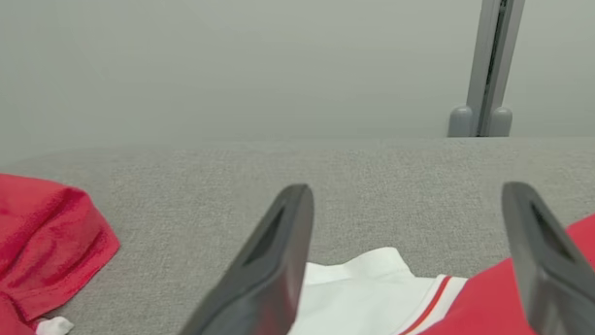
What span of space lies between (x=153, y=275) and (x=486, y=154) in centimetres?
29.9

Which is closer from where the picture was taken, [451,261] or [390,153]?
[451,261]

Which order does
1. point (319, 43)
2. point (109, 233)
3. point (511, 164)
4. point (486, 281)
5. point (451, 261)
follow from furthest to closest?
point (319, 43) > point (511, 164) > point (109, 233) > point (451, 261) > point (486, 281)

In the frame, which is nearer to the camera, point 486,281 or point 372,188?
point 486,281

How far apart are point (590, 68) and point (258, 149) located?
595mm

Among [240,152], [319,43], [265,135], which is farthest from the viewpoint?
[265,135]

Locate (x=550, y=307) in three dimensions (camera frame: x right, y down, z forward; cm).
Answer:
(4.0, 2.3, 7.0)

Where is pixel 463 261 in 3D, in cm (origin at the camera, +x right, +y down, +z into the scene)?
(11.1, 6.4, 30.7)

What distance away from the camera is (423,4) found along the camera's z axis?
2.267 feet

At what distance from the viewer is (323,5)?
70.8 centimetres

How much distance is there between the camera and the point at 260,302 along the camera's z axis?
0.260ft

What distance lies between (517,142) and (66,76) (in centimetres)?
67.0

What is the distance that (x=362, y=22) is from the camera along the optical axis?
2.351ft

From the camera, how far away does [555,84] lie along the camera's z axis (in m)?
0.738

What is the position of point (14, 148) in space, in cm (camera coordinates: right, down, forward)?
(-44.6, -3.2, 88.7)

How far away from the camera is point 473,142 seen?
463 millimetres

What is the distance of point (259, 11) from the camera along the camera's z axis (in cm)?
72.3

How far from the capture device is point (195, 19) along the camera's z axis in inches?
29.11

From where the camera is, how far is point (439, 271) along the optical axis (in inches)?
11.88

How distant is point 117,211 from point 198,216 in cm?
6.4

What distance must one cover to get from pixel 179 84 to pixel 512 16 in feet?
1.741

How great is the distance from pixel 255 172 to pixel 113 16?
44.3 cm

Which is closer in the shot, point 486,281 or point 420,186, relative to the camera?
point 486,281
